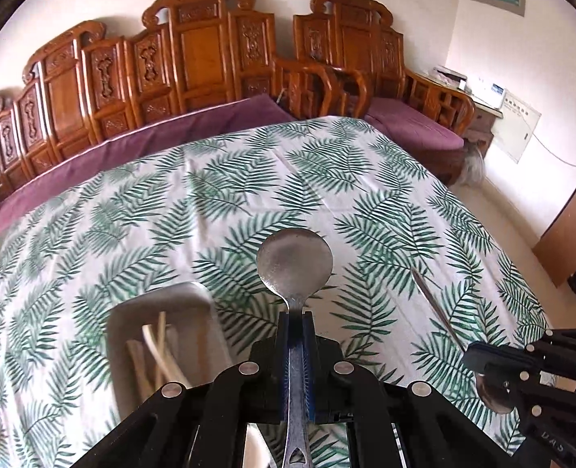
**Question:** From this vantage point, how far off is the spot at 488,155? A rough figure will do.
**Answer:** 51 inches

**Question:** In this image, is the spot at 387,339 over 20 inches away from the camera? Yes or no?
**Answer:** No

**Question:** How far into the scene is the spot at 155,129, counting from the camera? A rough figure will do.
**Answer:** 34 inches

**Question:** Between the spot at 488,155 and the spot at 155,129, how far is it? A rough figure will do.
**Answer:** 79 inches

**Question:** From the spot at 452,359, how far is the spot at 504,220? A rough figure will do.
**Answer:** 64 inches

